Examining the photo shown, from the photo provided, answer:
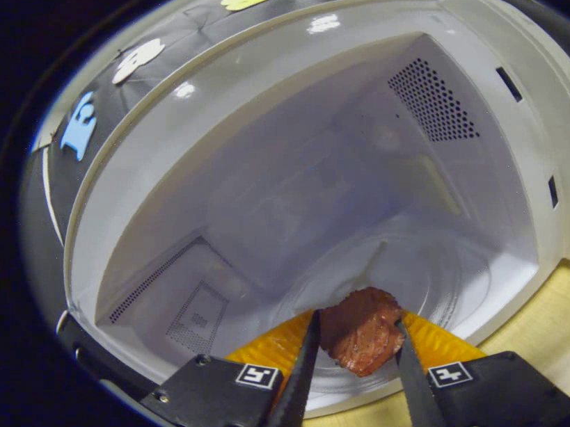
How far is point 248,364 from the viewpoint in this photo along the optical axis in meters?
0.069

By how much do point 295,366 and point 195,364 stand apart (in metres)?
0.044

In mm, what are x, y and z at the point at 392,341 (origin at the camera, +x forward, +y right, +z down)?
(84, 49, 73)

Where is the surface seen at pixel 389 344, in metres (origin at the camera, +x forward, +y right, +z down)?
(0.084, 0.047, 0.075)

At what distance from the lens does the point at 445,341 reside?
0.067 metres

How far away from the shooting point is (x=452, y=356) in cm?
5.5

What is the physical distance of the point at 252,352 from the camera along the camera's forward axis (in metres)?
0.087

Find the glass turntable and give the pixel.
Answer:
(448, 275)

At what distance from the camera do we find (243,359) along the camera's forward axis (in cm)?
8.0

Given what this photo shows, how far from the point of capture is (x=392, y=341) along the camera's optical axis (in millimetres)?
84

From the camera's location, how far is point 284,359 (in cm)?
8.0

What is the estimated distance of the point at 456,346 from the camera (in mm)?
60
